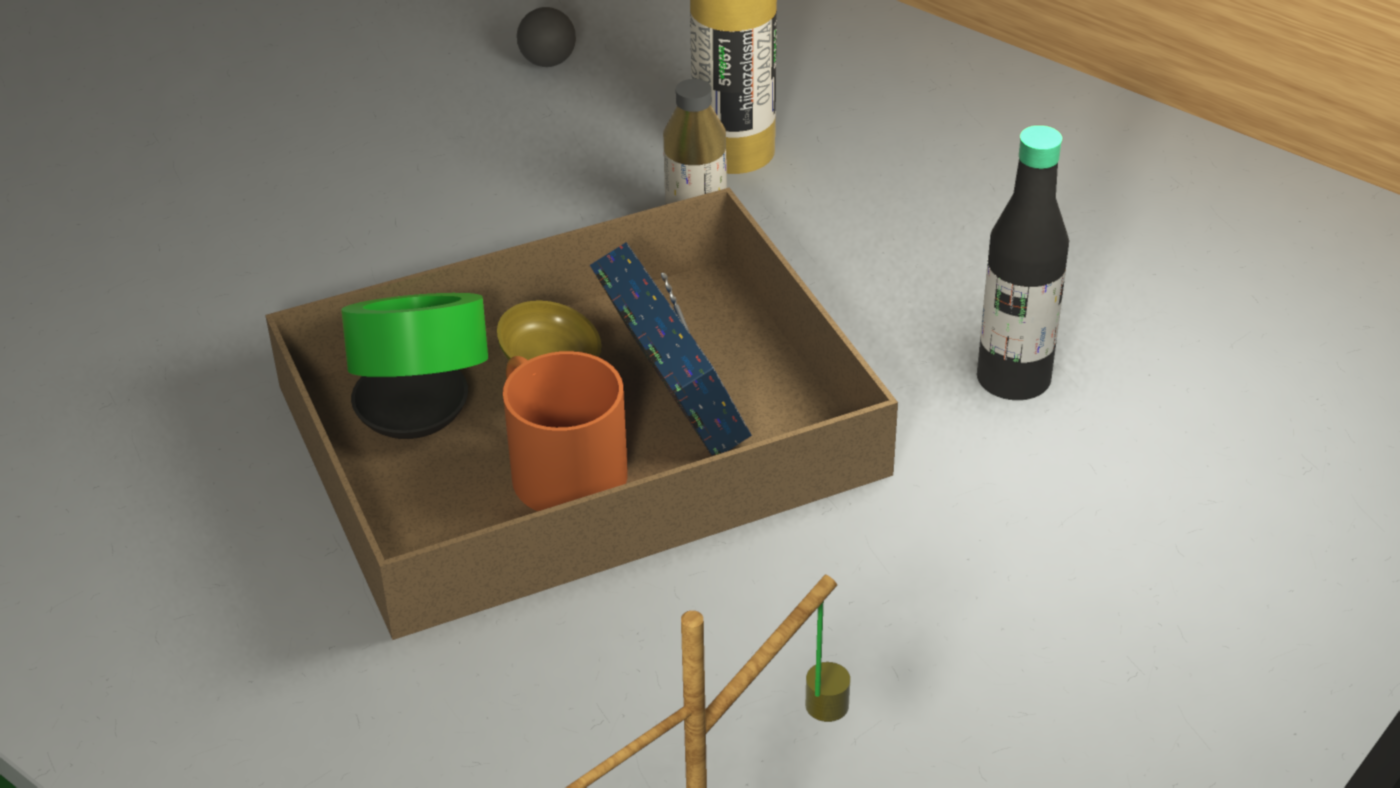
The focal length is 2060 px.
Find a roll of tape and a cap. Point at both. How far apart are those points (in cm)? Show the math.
Roll of tape: at (414, 334), depth ~ 154.5 cm
Cap: at (829, 693), depth ~ 119.1 cm
Difference in the image plane ~ 36.1 cm
Depth difference = 154.5 - 119.1 = 35.4 cm
Distance = sqrt(difference in the image plane**2 + depth difference**2) = sqrt(36.1**2 + 35.4**2) = 50.6 cm
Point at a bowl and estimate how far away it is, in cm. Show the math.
Pixel: (409, 403)
Opposite edges: (354, 409), (465, 401)
Apparent size = sqrt((465 - 354)**2 + (409 - 401)**2) = 111 px
Physical size ~ 8.7 cm
Distance from the camera = focal length * physical size / apparent size = 2060 * 8.7 / 111 = 161.5 cm
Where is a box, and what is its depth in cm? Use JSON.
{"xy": [671, 350], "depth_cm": 155.3}
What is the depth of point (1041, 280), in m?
1.56
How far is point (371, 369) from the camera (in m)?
1.56
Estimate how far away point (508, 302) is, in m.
1.71
